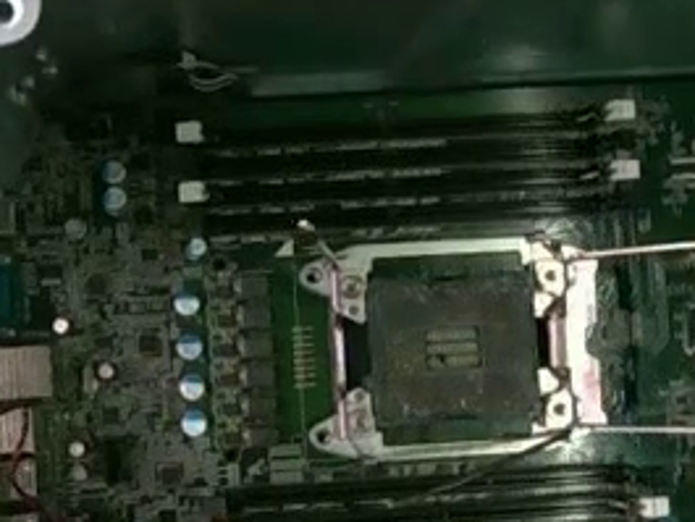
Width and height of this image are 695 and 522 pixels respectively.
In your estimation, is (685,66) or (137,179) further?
(685,66)

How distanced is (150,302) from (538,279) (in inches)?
5.32

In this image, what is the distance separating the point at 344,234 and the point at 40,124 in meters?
0.112

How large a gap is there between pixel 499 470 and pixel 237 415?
0.307 ft

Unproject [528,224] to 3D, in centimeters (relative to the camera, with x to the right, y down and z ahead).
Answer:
(6.2, -1.2, 38.1)

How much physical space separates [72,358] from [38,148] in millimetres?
74

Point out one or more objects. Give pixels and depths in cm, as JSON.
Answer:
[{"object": "socket", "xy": [439, 347], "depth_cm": 37.2}]

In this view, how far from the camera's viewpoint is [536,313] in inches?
14.88

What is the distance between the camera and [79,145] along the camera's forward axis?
1.168ft

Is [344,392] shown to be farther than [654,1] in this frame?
Yes

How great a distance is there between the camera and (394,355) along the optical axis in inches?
14.46

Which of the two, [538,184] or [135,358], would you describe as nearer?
[135,358]

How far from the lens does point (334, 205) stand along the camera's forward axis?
0.369 metres

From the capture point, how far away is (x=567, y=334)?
0.374 meters

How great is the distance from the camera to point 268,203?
0.365m

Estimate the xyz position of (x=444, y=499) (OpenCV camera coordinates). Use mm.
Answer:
(33, 83, 368)

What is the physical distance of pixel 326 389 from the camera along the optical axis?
0.364 meters

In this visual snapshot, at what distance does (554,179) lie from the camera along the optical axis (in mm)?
382
